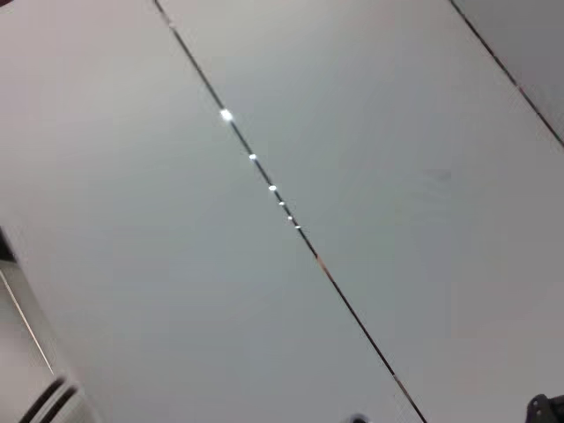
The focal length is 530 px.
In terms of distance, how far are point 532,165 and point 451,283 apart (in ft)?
0.734

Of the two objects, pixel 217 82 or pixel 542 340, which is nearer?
pixel 542 340

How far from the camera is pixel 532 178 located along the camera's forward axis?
0.831 meters

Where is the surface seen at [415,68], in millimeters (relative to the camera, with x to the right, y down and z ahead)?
(214, -242, 899)

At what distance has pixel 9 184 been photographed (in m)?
0.916

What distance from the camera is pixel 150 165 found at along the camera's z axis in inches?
35.31

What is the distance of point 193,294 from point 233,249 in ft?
0.312

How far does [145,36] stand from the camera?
37.04 inches

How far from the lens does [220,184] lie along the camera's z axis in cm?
88.1

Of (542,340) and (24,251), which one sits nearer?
(542,340)

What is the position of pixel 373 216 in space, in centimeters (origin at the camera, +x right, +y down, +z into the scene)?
(13.6, 0.6, 85.1)

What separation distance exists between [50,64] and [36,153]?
162 millimetres

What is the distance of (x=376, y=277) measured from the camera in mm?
832

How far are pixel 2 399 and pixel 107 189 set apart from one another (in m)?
0.396

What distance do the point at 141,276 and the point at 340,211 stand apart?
33.9 cm

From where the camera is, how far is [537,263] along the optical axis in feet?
2.647

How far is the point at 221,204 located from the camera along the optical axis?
87.5cm

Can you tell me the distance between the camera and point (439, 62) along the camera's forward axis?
2.944ft

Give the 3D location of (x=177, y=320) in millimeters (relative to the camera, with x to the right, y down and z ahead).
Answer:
(-175, 171, 850)

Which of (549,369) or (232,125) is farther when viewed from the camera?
(232,125)

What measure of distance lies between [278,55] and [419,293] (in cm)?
46.2
